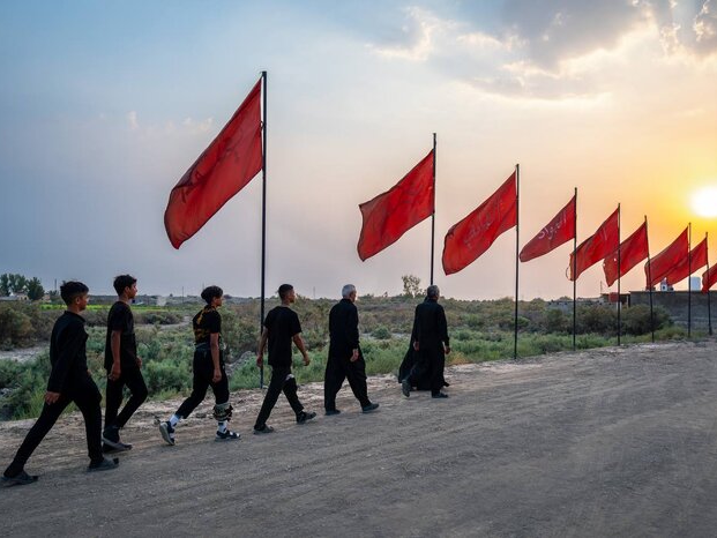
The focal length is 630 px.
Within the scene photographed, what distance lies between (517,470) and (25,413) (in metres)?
9.75

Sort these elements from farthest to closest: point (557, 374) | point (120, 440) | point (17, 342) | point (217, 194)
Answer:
point (17, 342), point (557, 374), point (217, 194), point (120, 440)

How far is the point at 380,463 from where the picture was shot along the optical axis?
267 inches

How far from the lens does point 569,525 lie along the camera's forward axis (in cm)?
488

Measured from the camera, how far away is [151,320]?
56086mm

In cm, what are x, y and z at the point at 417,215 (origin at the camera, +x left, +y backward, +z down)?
(-143, -1528, -130)

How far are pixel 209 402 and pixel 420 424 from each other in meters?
4.70

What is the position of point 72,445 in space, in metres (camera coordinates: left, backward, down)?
(3.74, -8.28, 2.30)

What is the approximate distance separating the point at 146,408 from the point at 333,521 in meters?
7.13

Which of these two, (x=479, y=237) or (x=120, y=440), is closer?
(x=120, y=440)

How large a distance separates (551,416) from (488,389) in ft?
10.6

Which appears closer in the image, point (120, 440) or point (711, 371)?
point (120, 440)

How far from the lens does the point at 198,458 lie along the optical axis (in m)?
7.19

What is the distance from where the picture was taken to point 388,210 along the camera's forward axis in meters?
14.7

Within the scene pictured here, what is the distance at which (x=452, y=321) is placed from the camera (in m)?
53.6

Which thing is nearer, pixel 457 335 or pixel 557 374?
pixel 557 374

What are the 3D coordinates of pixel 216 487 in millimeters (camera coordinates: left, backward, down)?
(1344, -5991, 2071)

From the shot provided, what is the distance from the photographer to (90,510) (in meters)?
5.39

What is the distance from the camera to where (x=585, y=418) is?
931 centimetres

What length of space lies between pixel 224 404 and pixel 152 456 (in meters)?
1.09

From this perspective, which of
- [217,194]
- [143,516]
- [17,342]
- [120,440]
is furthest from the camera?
[17,342]

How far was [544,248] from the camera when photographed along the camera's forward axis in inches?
784

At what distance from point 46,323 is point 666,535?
36840 millimetres
